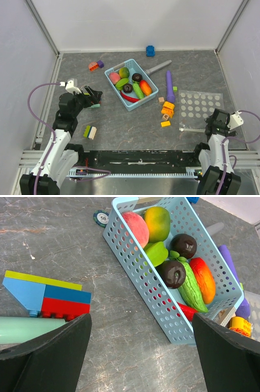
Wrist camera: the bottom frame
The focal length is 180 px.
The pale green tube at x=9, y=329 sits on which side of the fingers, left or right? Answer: left
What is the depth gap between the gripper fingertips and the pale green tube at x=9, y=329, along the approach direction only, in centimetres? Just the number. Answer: 2.1
